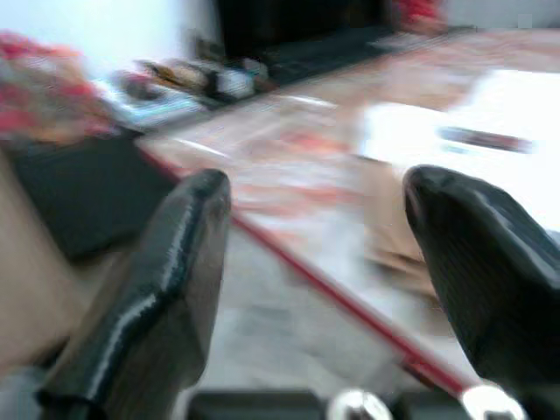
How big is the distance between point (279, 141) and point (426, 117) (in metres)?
0.16

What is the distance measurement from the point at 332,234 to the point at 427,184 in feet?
0.55

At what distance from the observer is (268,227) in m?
0.27

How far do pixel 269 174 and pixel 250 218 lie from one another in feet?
0.24

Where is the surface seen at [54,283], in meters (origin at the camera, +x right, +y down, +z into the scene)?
(-0.583, 0.206, 0.935)

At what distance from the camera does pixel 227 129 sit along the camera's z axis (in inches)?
18.65

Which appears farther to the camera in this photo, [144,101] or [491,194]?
[144,101]

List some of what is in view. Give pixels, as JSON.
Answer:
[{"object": "white box", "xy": [490, 131]}]

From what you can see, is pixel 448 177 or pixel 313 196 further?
pixel 313 196

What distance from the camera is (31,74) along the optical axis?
935mm

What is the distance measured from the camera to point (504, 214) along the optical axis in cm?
6.4

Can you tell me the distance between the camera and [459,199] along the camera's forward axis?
0.234ft

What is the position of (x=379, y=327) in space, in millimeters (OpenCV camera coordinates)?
(53, 63, 181)

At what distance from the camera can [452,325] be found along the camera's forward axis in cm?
7.8

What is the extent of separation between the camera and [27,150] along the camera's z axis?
0.94m

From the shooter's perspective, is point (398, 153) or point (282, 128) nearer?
point (398, 153)

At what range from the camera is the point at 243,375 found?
93.1 cm

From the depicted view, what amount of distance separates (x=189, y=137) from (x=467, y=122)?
0.33 m
